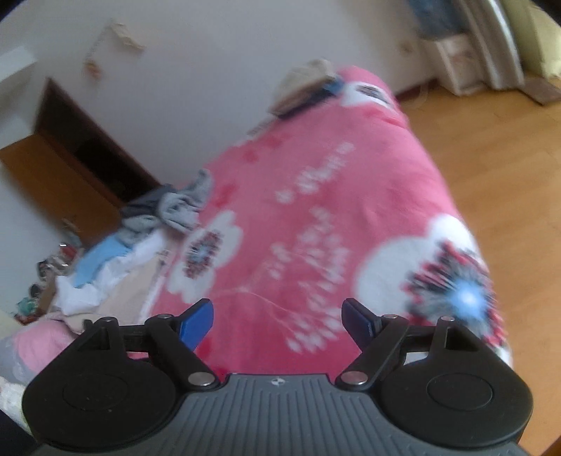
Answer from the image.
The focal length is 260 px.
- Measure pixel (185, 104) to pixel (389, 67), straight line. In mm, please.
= 1300
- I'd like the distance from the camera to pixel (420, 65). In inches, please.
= 43.2
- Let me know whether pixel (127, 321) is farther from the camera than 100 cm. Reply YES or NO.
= NO
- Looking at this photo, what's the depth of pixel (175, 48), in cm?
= 118.9
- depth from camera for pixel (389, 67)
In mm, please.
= 1163
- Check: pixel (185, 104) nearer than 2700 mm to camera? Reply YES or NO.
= YES
